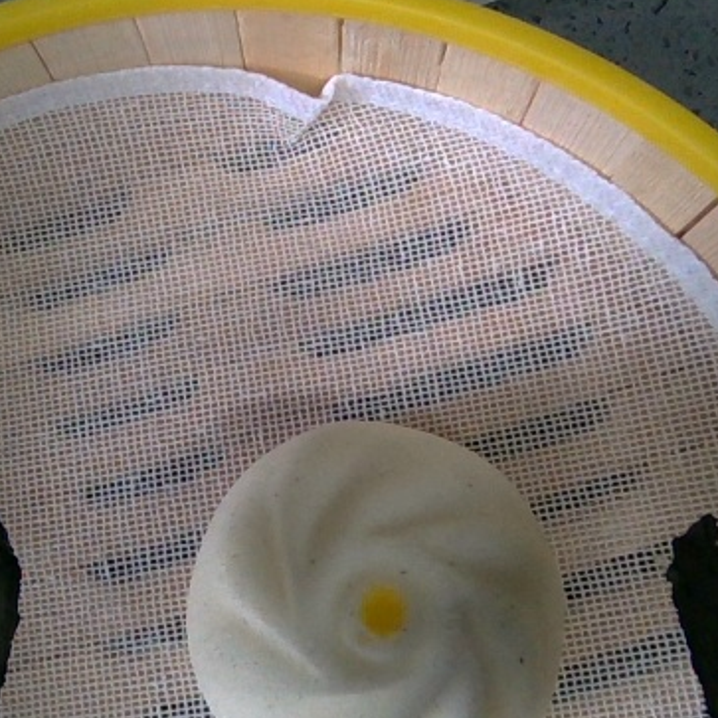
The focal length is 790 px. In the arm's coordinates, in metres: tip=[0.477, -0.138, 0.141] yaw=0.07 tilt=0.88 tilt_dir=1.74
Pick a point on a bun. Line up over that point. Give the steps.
Bun: pixel (370, 645)
Where the gripper would land: (335, 564)
Gap right in the image ≈ 0.005 m
Gap up in the image ≈ -0.010 m
Image right, in the arm's axes = (cos(yaw), sin(yaw)) = (cos(0.07), sin(0.07)) = (0.998, 0.070)
Image up, in the arm's axes = (-sin(yaw), cos(yaw)) = (-0.070, 0.998)
Move = gap right × image right + gap up × image up = 0.005 × (0.998, 0.070) + (-0.010) × (-0.070, 0.998) = (0.006, -0.010) m
Target = tip + move = (0.477, -0.138) + (0.006, -0.010) = (0.483, -0.148) m
Distance to move = √(0.006² + (-0.010)²) = 0.012 m
Lined up before the move (within 0.02 m)? 0.012 < 0.02, so yes
